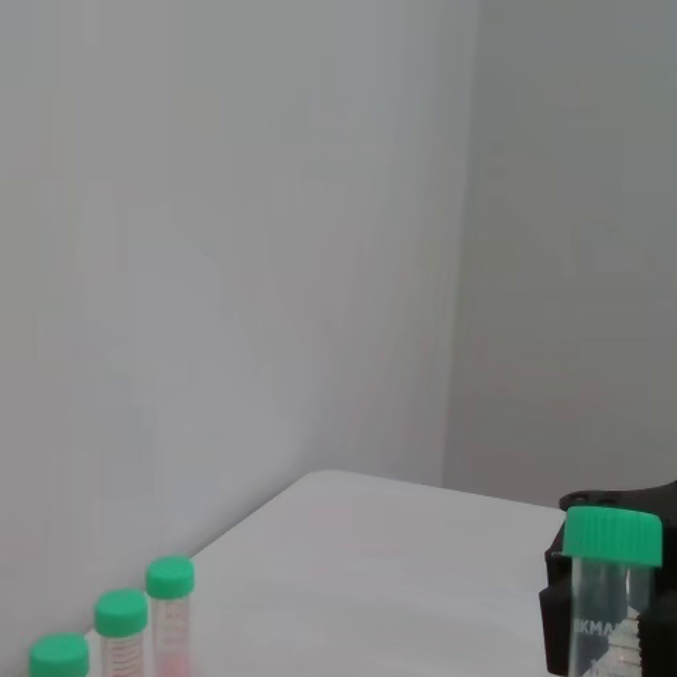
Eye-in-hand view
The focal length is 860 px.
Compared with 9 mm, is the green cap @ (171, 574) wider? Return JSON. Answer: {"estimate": true}
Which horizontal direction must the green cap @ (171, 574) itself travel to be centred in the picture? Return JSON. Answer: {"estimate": "right"}
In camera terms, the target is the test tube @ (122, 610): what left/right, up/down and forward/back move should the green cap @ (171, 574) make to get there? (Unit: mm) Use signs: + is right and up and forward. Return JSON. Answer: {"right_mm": -12, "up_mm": -6, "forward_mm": -29}
